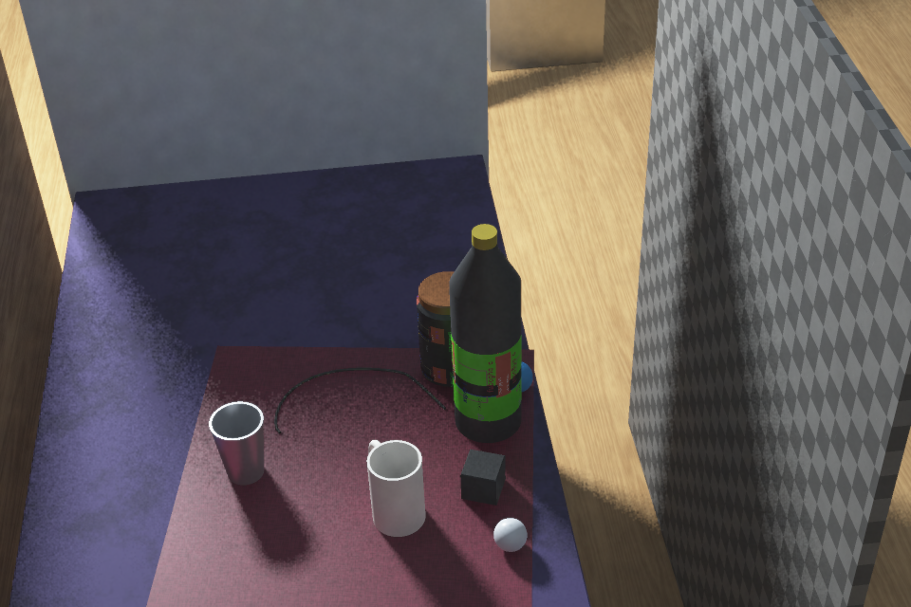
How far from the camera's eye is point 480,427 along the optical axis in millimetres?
1756

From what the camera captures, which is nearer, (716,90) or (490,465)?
(490,465)

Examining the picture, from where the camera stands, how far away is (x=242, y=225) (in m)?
2.150

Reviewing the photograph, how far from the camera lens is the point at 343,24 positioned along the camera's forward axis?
2096 mm

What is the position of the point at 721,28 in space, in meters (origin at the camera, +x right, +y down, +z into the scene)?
(0.356, -0.367, 1.827)

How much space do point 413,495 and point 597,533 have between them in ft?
3.287

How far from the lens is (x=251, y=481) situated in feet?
5.670

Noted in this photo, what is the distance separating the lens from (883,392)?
1.385 meters

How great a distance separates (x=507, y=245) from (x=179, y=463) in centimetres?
157.8

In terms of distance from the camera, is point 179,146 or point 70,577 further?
point 179,146

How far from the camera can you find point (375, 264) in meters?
2.065

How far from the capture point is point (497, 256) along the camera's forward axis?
1.617 m

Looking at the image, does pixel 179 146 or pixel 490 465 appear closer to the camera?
pixel 490 465

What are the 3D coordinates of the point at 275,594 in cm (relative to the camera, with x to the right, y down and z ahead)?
(-21.0, 34.0, 159.7)

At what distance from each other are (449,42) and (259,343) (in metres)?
0.575

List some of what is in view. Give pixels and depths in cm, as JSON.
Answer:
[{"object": "cube", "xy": [483, 477], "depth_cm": 166.6}, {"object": "bottle", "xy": [486, 340], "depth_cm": 165.8}]

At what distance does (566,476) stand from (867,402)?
1.272 meters

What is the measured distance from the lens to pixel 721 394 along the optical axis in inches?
79.36
